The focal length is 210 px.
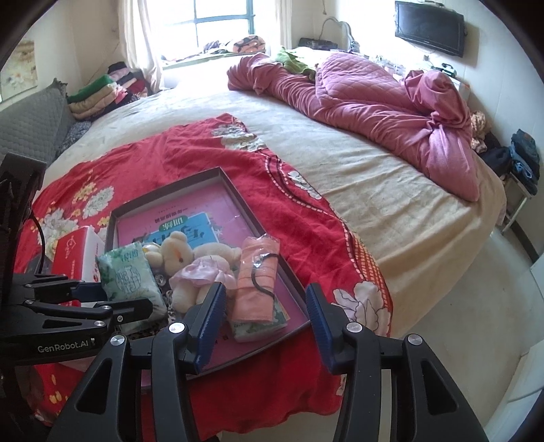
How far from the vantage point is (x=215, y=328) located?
0.297ft

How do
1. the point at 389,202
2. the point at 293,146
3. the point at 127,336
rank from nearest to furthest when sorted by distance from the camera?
1. the point at 127,336
2. the point at 389,202
3. the point at 293,146

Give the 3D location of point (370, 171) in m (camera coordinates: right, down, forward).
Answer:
(0.216, -0.129, 0.394)

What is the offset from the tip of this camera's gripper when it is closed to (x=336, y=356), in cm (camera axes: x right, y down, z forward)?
(2.4, 1.0, -6.4)

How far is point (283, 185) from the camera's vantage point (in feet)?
1.138

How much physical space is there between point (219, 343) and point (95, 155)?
851 mm

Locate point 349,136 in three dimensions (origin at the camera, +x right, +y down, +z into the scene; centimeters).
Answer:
(22.7, -27.0, 51.2)

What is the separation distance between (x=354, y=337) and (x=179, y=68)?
3048 millimetres

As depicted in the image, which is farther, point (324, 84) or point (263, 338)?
point (324, 84)

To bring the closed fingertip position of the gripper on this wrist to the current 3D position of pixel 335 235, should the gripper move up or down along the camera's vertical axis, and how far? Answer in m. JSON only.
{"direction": "up", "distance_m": 0.032}

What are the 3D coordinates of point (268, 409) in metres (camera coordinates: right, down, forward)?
(0.000, 0.181, 0.159)

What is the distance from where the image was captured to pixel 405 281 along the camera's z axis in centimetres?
23.8

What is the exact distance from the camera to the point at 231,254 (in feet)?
0.764

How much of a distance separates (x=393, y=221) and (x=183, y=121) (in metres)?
0.753

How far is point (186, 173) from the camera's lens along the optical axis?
0.407 metres

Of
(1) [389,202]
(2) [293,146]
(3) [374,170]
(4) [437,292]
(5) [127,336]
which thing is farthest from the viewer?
(2) [293,146]

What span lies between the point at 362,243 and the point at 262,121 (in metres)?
0.511

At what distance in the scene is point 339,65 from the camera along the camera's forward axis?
645 millimetres

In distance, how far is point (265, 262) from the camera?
20.6 cm

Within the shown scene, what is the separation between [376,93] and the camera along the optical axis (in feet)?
1.684

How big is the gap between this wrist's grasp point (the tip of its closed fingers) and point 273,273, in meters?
0.070

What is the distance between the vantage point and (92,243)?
214 mm

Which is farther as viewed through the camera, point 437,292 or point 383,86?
point 383,86

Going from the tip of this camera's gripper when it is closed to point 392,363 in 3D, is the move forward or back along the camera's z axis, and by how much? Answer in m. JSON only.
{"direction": "back", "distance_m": 0.068}

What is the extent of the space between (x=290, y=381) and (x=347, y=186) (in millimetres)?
327

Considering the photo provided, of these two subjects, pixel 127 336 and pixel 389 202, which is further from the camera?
pixel 389 202

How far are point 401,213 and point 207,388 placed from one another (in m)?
0.385
